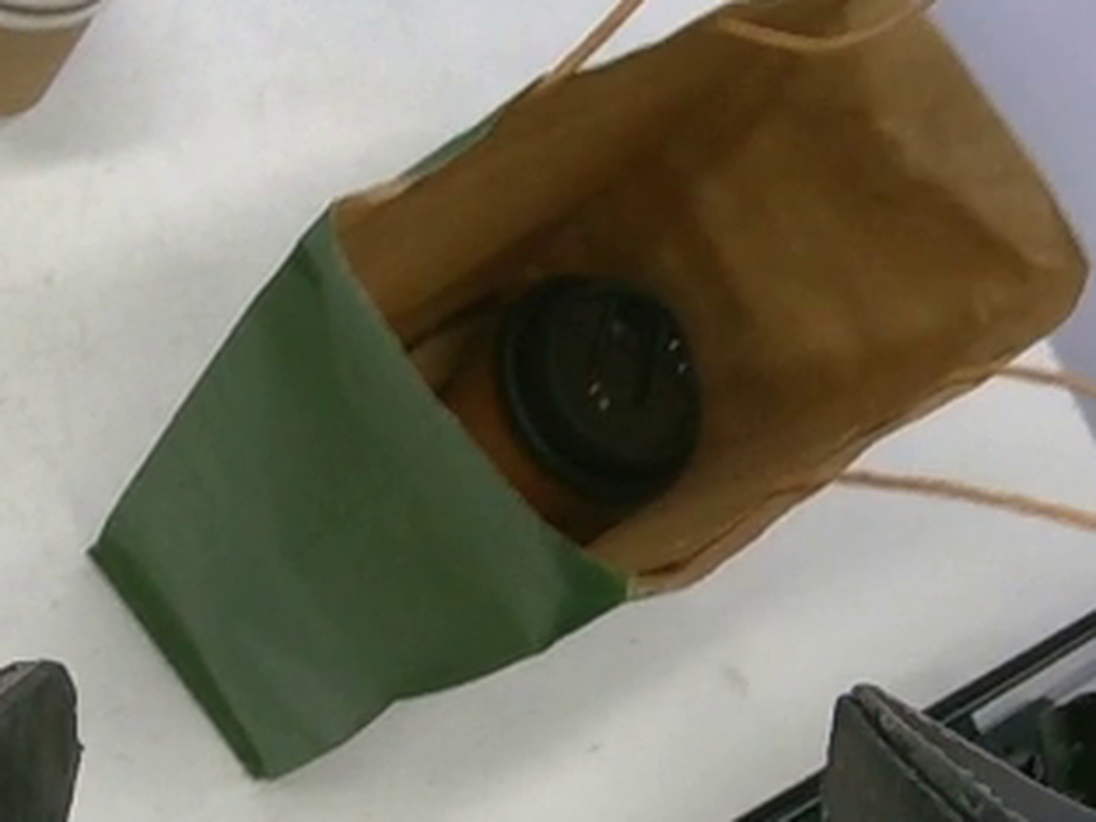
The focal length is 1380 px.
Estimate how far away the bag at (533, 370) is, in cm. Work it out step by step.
Actual size ≈ 32.6 cm
Edges: (162, 648), (952, 57)
Apparent size = √((952 - 162)² + (648 - 57)²) = 987 px
Depth = focal length · actual size / apparent size = 1380 · 32.6 / 987 = 45.6 cm
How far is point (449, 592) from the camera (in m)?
0.334
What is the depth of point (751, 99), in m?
0.442
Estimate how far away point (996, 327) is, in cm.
41.9
